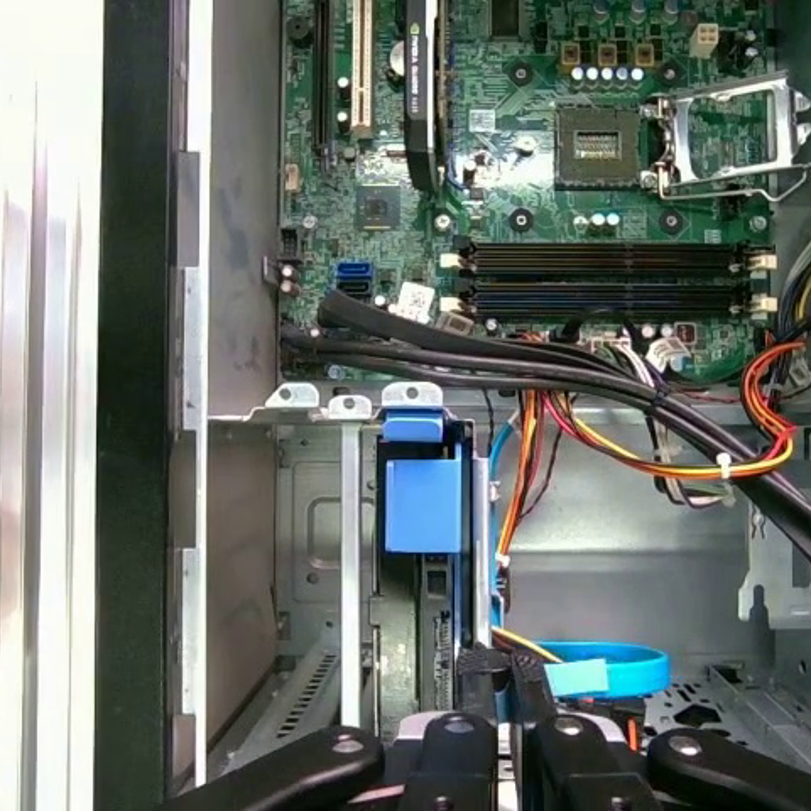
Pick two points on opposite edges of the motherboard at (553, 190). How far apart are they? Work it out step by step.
Physical span ~ 22.8 cm
Edge pixels: (284, 190), (749, 190)
Span in the image = 749 - 284 = 465 px
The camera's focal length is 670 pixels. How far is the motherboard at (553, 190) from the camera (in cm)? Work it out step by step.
Distance from the camera = focal length * physical span / span in the image = 670 * 22.8 / 465 = 32.9 cm
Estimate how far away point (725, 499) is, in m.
0.310
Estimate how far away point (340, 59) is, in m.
0.333
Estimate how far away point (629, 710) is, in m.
0.201
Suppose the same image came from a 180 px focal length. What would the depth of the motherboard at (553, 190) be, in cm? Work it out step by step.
Distance from the camera = focal length * physical span / span in the image = 180 * 22.8 / 465 = 8.8 cm
